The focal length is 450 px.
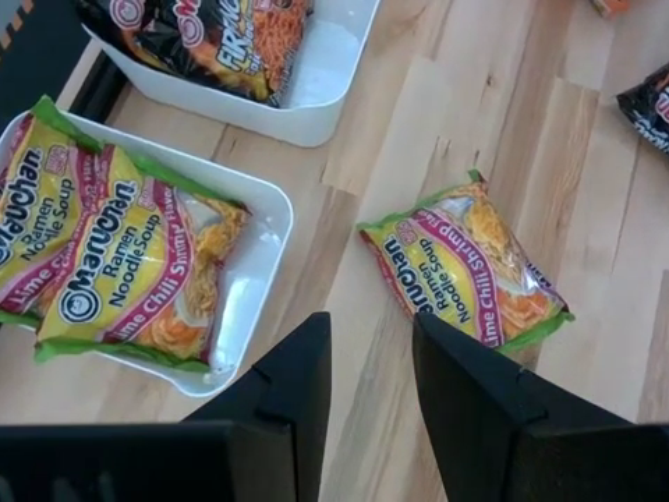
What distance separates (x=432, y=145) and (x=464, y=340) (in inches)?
13.21

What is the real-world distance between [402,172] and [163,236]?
0.673 ft

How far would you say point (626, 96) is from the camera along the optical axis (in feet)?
1.315

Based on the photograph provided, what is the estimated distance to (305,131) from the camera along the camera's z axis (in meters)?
0.355

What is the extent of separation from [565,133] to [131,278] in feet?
1.251

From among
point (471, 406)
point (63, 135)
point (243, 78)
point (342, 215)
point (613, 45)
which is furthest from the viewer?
point (613, 45)

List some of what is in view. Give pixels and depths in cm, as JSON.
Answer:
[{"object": "green packet", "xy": [466, 272], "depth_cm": 33.2}]

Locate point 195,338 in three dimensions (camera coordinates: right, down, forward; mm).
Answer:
(-96, 60, 310)

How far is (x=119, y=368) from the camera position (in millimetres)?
335

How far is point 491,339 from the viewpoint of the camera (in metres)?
0.329

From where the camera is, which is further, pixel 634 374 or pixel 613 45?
pixel 613 45

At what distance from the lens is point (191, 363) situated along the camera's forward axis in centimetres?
32.0

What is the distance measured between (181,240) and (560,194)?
318mm

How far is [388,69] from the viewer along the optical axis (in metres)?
0.414

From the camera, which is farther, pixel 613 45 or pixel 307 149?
pixel 613 45

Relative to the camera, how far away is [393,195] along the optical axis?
1.264ft

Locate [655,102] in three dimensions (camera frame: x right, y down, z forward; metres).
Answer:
(0.281, -0.130, 0.395)

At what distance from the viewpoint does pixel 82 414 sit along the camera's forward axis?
32.6 cm
